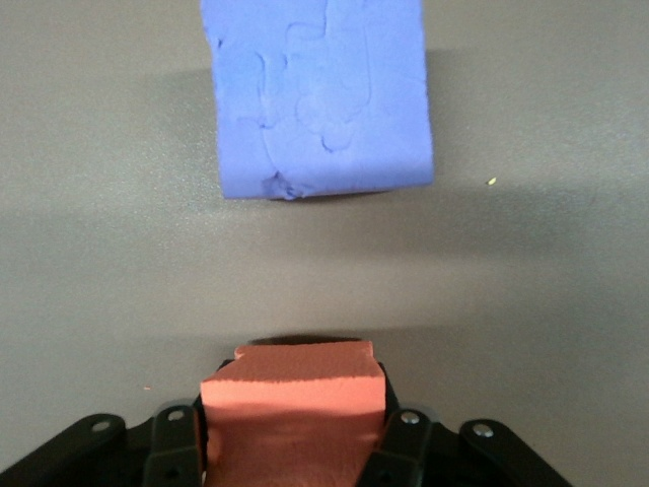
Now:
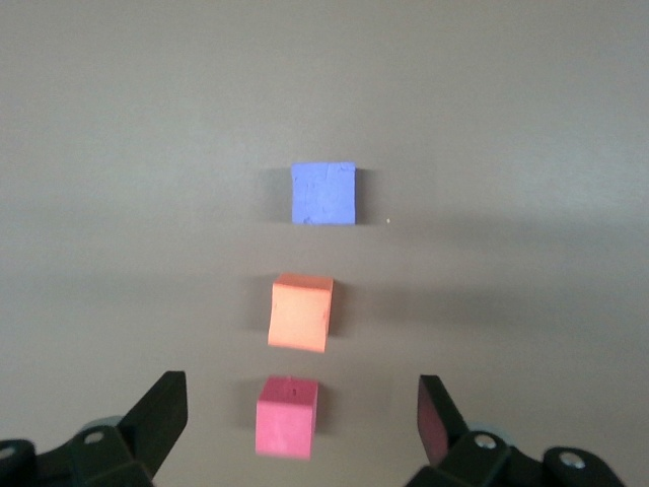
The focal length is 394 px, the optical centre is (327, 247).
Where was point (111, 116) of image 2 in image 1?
out of view
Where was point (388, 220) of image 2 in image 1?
[489, 181]
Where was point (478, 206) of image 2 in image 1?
out of view
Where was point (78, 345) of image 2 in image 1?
out of view
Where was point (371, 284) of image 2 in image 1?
[453, 345]
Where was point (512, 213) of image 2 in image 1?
out of view
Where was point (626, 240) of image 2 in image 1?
out of view
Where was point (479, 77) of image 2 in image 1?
out of view
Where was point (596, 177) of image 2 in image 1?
out of view
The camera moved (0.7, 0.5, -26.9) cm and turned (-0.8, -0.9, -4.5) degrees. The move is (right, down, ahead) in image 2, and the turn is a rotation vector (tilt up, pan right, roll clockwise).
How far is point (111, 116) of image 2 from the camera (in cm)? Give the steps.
In image 1: out of view, so can't triangulate
Estimated depth: about 43.9 cm
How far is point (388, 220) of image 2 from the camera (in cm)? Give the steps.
In image 1: (489, 181)
Lens distortion: small
With the camera's turn undone = (489, 181) rotated by (0.8, 0.9, 4.5) degrees = (502, 188)
Shift in x = 502 - 388 = 114 px
Pixels from centre = 502 - 327 = 175 px
Depth = (focal length * move right - pixels from centre * move ahead) / shift = (394 * 0.7 - 175 * (-26.9)) / 114 = (275.8 - (-4707.5)) / 114 = 4983.3 / 114 = 43.7 cm
